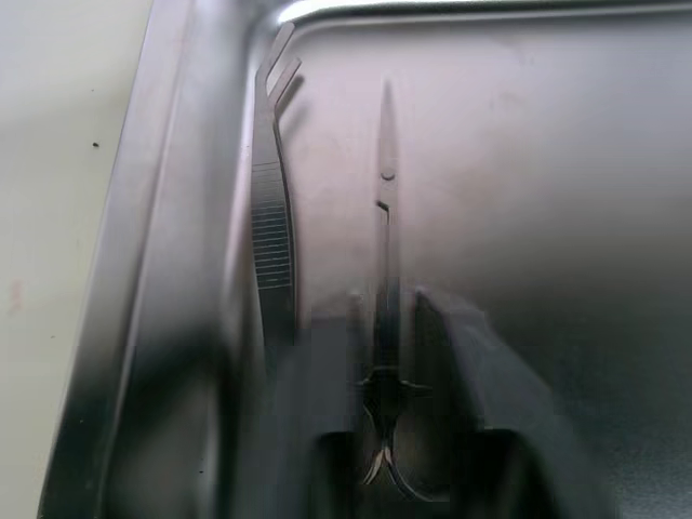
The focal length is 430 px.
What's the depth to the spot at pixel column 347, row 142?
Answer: Around 12.1 centimeters.
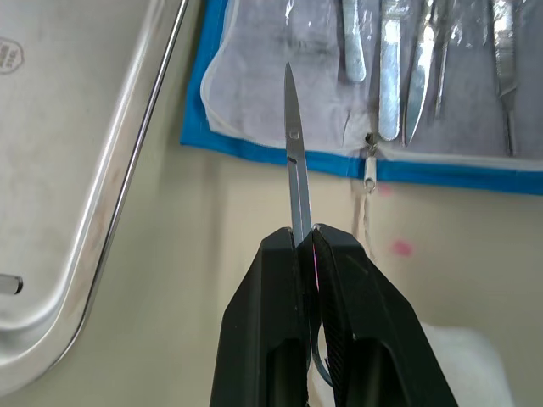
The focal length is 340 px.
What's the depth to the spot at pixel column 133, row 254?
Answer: Around 16.3 centimeters.
